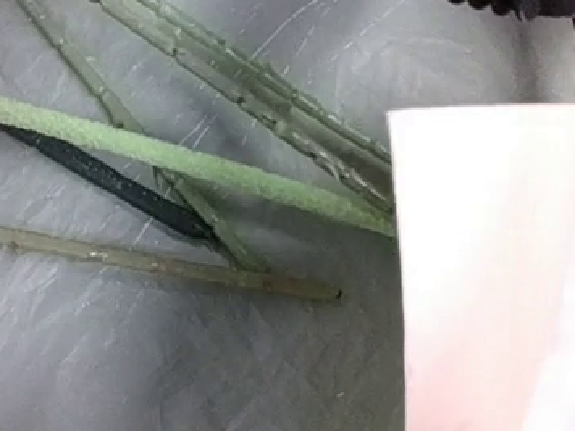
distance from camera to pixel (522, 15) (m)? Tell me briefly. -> Pixel (522, 15) is at a depth of 0.083 m.
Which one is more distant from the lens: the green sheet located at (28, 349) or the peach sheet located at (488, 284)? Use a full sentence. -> Checking the green sheet located at (28, 349) against the peach sheet located at (488, 284), the farther from the camera turns out to be the green sheet.
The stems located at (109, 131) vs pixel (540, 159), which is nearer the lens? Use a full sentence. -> The stems located at (109, 131) and pixel (540, 159) differ in depth, and the closer of them is pixel (540, 159).
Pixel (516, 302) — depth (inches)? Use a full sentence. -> In this image, the depth of pixel (516, 302) is roughly 4.4 in.
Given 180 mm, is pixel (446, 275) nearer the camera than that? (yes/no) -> Yes
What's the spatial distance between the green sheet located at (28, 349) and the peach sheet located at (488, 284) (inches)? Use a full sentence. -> The peach sheet located at (488, 284) lies at a distance from the green sheet located at (28, 349) of about 5.0 in.
